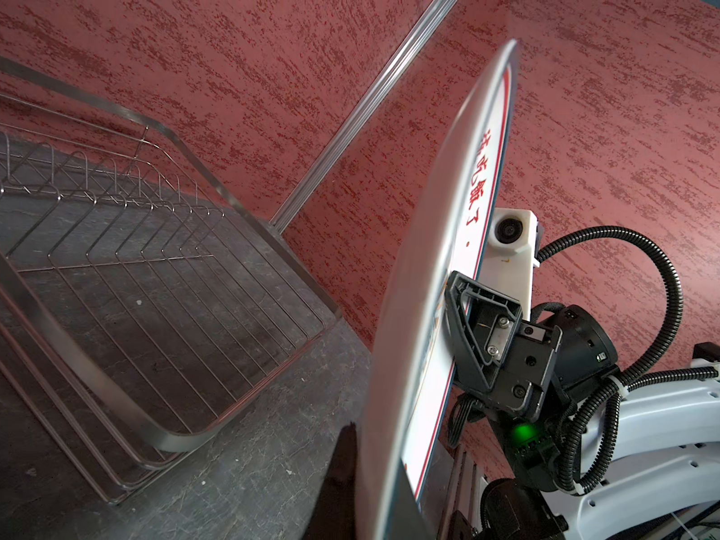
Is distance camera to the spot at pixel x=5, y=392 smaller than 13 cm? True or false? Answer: False.
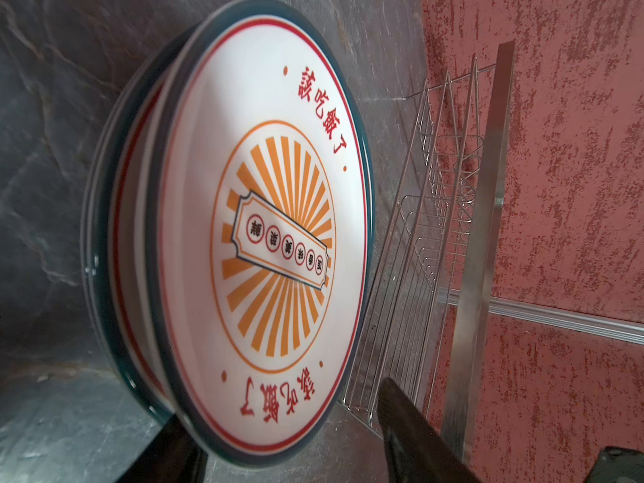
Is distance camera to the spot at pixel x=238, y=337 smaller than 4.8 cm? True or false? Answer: False.
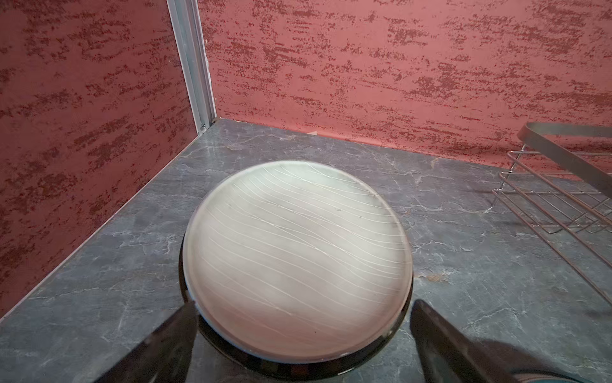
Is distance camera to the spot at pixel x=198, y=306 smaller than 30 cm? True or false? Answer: True.
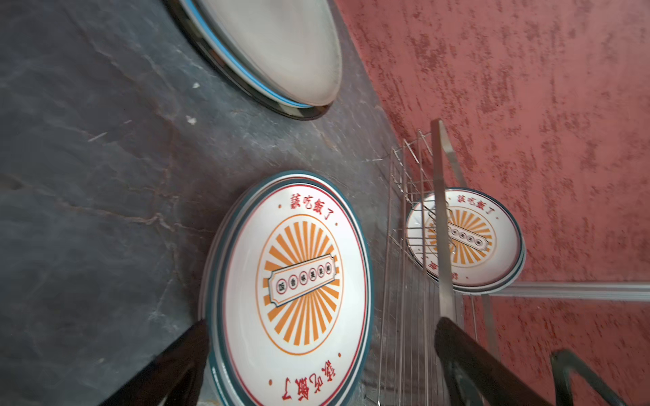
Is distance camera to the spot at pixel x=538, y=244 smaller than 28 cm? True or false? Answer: False.
